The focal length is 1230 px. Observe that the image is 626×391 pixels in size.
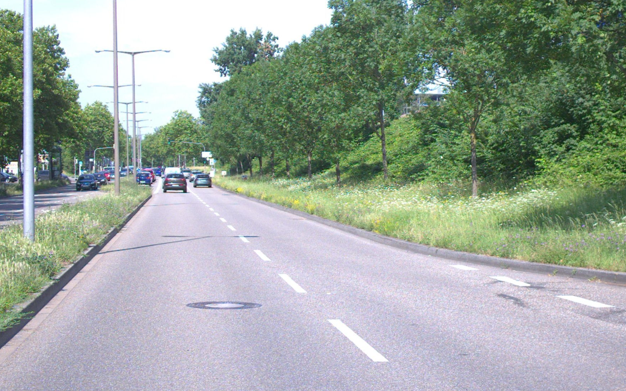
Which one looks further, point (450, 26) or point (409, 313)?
point (450, 26)

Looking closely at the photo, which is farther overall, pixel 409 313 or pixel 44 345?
pixel 409 313

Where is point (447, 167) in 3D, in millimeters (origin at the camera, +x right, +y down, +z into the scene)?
(5853, -1223, 53193)

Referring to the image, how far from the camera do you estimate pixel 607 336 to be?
11.2 meters

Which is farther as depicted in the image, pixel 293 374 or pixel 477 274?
pixel 477 274

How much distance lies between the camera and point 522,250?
67.1ft

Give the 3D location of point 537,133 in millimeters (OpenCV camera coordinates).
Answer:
(7545, -2047, 41064)

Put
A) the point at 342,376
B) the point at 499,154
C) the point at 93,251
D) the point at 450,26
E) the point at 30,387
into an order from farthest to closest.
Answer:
the point at 499,154 → the point at 450,26 → the point at 93,251 → the point at 342,376 → the point at 30,387

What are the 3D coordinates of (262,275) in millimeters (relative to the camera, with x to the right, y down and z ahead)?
(-728, 1137, 17608)

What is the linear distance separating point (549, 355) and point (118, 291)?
660 cm

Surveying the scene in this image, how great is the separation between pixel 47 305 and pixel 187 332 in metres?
2.60

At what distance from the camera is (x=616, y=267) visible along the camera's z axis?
1785 cm

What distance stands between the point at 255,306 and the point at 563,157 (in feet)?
82.8

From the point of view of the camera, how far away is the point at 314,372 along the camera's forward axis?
29.5 ft

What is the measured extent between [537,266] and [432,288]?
4228mm

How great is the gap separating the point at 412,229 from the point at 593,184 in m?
7.02

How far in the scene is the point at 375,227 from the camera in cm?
3025

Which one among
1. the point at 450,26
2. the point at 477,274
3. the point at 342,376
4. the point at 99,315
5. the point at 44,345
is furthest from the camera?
the point at 450,26

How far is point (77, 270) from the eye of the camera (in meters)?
17.0

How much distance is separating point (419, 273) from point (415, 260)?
2585 millimetres

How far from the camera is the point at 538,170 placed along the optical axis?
4065 cm

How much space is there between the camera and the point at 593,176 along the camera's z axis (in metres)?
33.4

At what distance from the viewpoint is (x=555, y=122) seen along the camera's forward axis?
4065 centimetres
